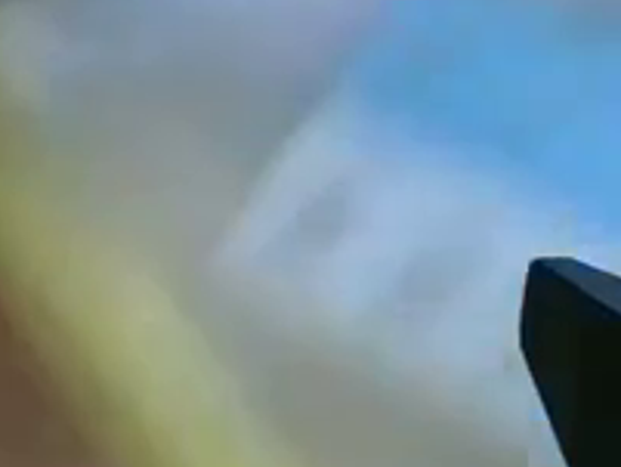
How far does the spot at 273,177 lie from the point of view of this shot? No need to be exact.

Around 10 in

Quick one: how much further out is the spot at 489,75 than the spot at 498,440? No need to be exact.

Around 2 in

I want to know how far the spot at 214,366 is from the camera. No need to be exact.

Around 9 in

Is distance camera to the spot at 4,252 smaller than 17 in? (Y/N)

Y

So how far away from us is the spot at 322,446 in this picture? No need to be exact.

Around 9 in

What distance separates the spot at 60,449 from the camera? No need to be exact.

Around 9 in

